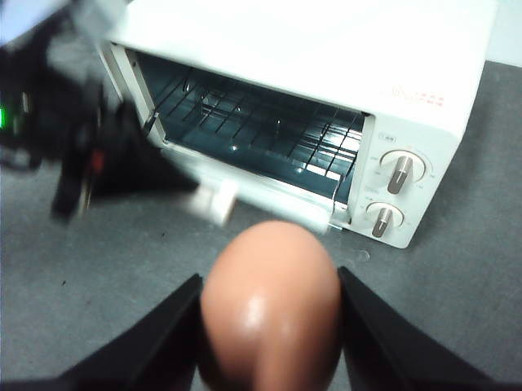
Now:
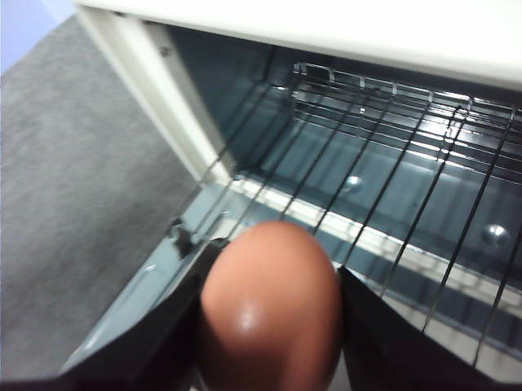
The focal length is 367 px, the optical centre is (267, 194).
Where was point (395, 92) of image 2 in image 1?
[257, 102]
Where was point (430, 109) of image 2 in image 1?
[274, 112]
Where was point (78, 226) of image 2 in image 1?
[49, 174]
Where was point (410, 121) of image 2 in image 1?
[263, 118]
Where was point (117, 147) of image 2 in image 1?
hidden
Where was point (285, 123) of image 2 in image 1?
[197, 115]
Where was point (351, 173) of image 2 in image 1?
[231, 143]
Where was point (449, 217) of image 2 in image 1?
[278, 164]
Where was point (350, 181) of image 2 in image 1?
[231, 148]
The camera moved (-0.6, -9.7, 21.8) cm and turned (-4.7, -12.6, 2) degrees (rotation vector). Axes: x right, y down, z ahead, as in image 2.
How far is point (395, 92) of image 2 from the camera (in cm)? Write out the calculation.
Match in image 1: (257, 102)
Lens distortion: small
With the camera's turn undone = (257, 102) rotated by (4.7, 12.6, -2) degrees = (335, 66)
Parallax in x = 335 - 395 = -60 px
Pixels from centre = 335 - 267 = 68 px
Depth = (focal length * move right - pixels from centre * move ahead) / parallax = (367 * (-0.6) - 68 * 21.8) / (-60) = (-220.2 - 1482.4) / (-60) = -1702.6 / (-60) = 28.4 cm
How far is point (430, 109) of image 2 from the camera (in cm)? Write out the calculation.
Match in image 1: (274, 112)
Lens distortion: small
With the camera's turn undone = (274, 112) rotated by (4.7, 12.6, -2) degrees = (354, 75)
Parallax in x = 354 - 430 = -76 px
Pixels from centre = 354 - 267 = 87 px
Depth = (focal length * move right - pixels from centre * move ahead) / parallax = (367 * (-0.6) - 87 * 21.8) / (-76) = (-220.2 - 1896.6) / (-76) = -2116.8 / (-76) = 27.9 cm
